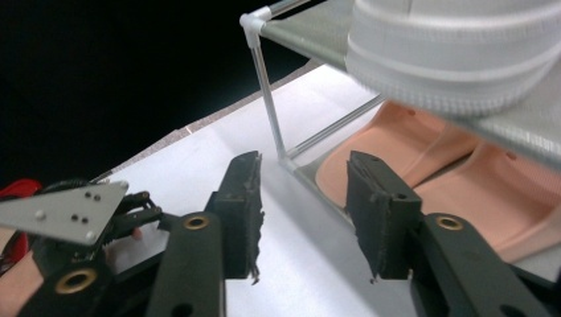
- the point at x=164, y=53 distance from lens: 108.1cm
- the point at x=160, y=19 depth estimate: 101.7cm
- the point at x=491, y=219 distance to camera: 24.6cm
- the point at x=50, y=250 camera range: 21.7cm
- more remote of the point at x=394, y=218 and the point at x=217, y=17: the point at x=217, y=17
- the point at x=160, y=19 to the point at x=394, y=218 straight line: 116.4cm
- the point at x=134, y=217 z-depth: 29.3cm
